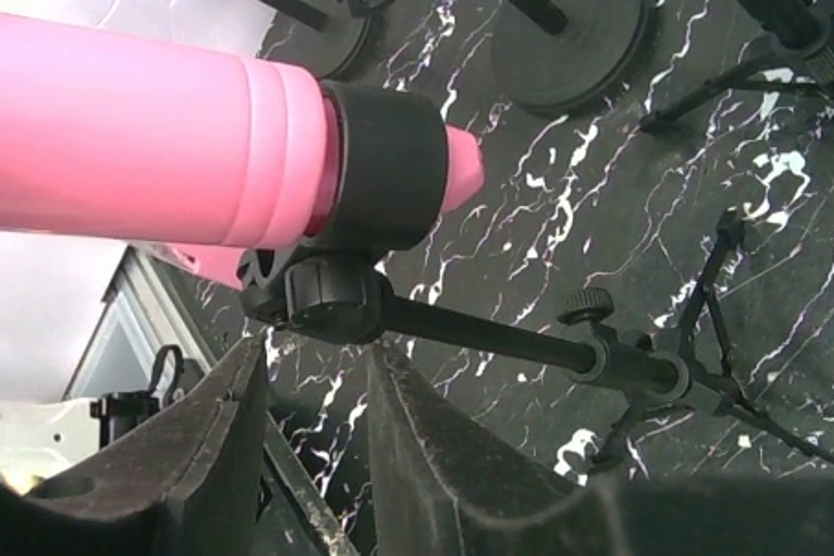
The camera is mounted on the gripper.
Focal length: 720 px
1. Swinging the camera left or right: which one points it more away from the pink microphone?
right
2. If you cut the picture in two and binned the half without the part of the clip stand at (573, 37), which half, left or right, did you bin?
left
